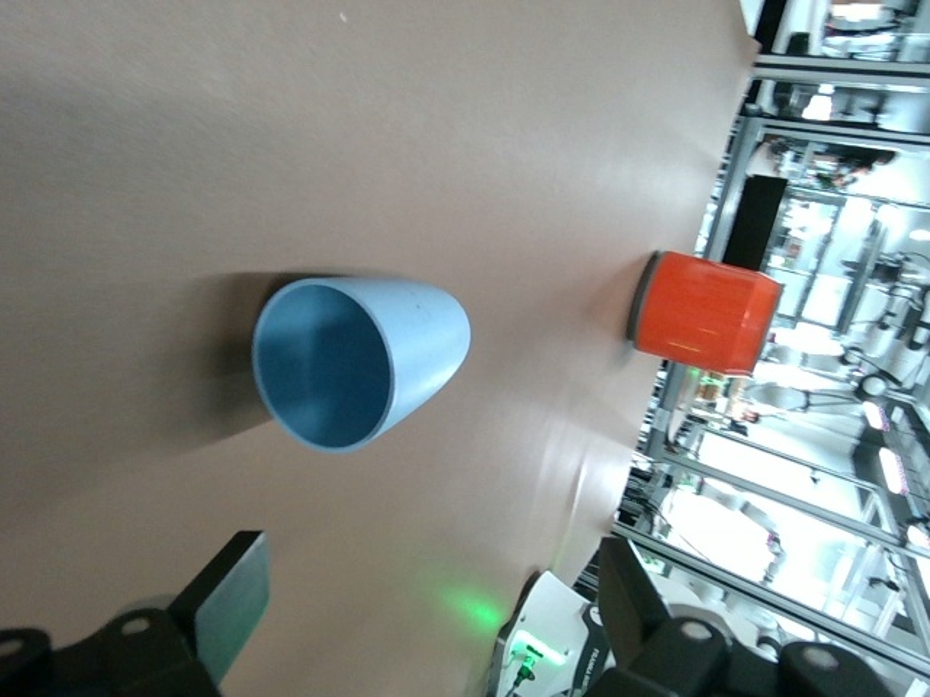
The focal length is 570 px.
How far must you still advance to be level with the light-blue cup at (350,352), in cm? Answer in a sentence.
It's 13.3 cm.

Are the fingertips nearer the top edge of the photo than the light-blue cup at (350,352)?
No.

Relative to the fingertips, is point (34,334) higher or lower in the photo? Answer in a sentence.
In the photo, point (34,334) appears higher than the fingertips.

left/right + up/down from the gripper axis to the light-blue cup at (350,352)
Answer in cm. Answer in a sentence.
The gripper should go 5.1 cm to the left and 5.2 cm up.

